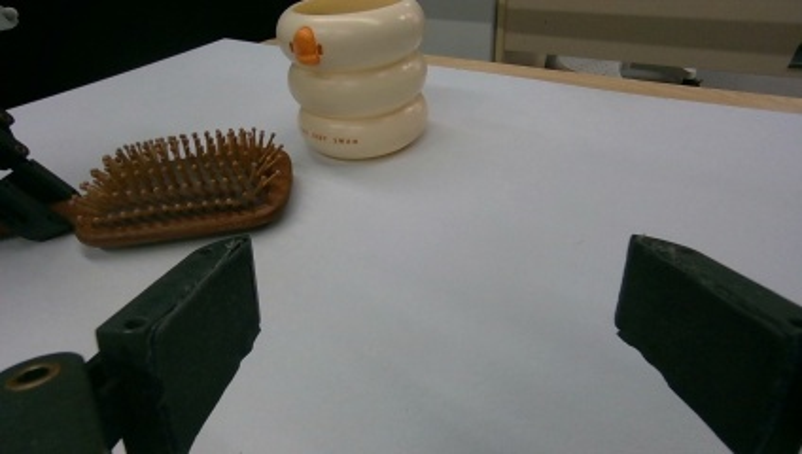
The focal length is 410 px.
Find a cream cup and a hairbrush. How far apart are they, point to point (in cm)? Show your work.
Cream cup: pixel (356, 76), depth ~ 26.9 cm
Hairbrush: pixel (178, 186), depth ~ 24.8 cm
Difference across the image ~ 12.9 cm
Depth difference = 26.9 - 24.8 = 2.1 cm
Distance = sqrt(difference across the image**2 + depth difference**2) = sqrt(12.9**2 + 2.1**2) = 13.1 cm
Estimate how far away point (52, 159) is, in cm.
34.9
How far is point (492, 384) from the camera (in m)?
0.162
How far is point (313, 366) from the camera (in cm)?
17.5
